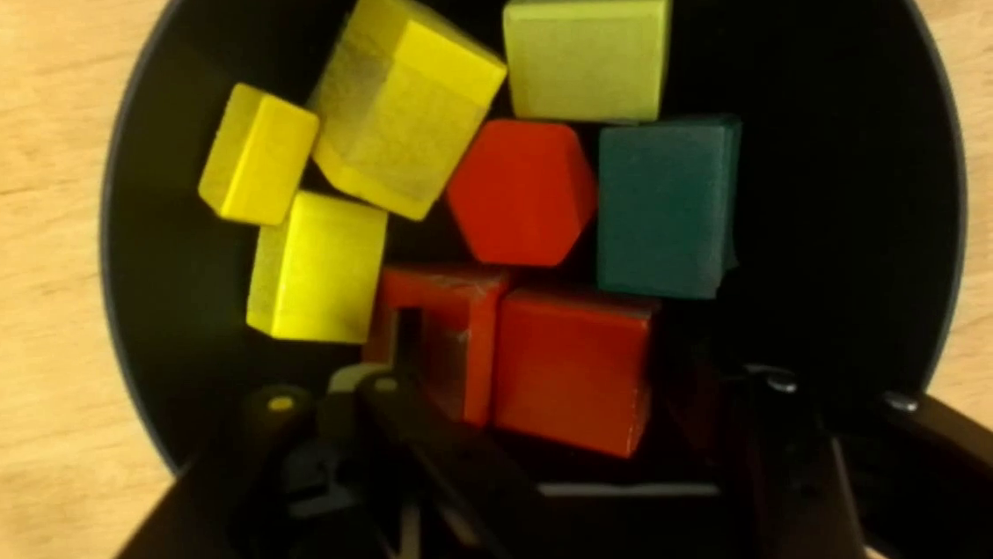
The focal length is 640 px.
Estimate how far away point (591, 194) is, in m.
0.16
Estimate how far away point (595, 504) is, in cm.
9.3
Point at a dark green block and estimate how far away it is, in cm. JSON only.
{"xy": [658, 209], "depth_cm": 15.7}
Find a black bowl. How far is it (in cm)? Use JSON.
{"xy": [156, 261], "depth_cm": 13.7}
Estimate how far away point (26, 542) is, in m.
0.21
